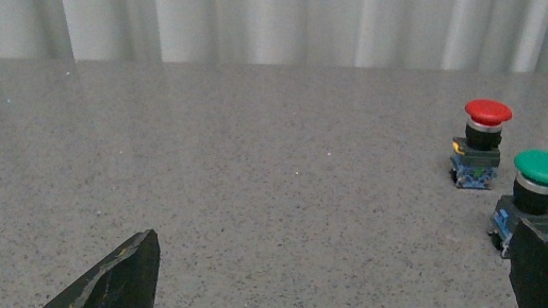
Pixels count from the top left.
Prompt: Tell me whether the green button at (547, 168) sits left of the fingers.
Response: no

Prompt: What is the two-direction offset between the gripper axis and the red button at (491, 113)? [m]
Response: 0.159 m right, then 0.078 m down

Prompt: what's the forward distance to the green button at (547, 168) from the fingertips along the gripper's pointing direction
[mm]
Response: 154 mm

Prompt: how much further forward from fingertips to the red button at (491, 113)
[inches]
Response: 9.5 in

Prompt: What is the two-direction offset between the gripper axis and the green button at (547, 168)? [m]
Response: 0.160 m right, then 0.078 m down

